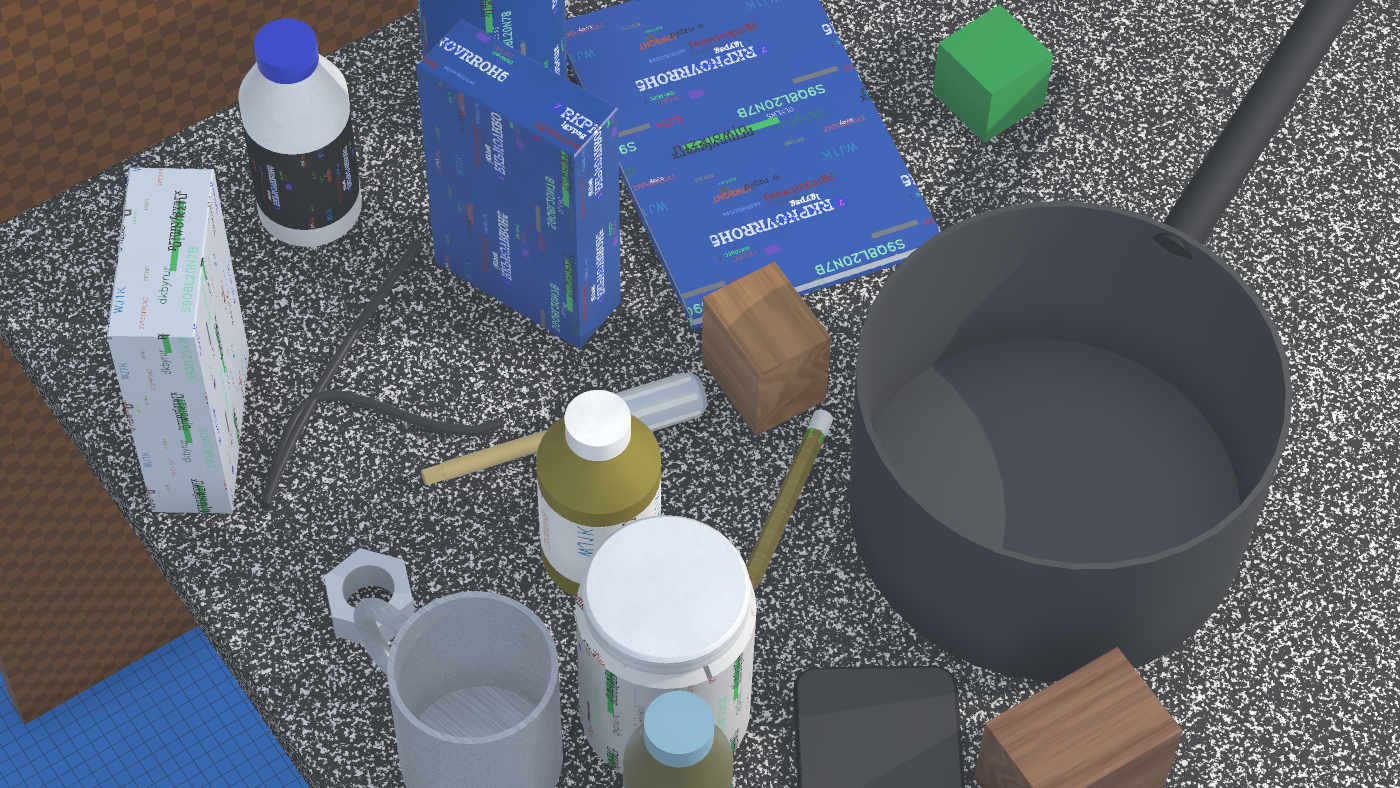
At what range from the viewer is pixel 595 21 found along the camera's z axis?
67.54 inches

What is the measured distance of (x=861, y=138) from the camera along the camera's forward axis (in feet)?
5.503

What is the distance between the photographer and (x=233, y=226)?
1655 millimetres

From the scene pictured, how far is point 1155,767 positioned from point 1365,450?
0.227m

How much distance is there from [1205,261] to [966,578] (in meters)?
0.196

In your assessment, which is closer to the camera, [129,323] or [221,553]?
[129,323]

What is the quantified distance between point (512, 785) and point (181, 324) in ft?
0.832

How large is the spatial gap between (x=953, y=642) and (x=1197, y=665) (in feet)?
0.386

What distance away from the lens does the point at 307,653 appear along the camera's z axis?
1.525 m

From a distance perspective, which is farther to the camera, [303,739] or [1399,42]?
[1399,42]

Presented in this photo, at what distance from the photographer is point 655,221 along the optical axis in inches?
64.85

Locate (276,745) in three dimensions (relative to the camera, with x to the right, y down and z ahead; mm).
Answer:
(-323, 268, 2455)

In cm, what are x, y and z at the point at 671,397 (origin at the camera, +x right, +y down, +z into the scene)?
(-1.4, 0.2, 157.8)

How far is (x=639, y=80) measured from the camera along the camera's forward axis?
1.695 m

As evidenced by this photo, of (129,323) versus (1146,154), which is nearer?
(129,323)

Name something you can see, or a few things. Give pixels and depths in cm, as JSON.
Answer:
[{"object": "bottle", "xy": [593, 481], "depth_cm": 146.4}, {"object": "block", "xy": [765, 348], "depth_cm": 155.2}]

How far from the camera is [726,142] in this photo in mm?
1675

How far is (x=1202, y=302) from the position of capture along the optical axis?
154.2 centimetres
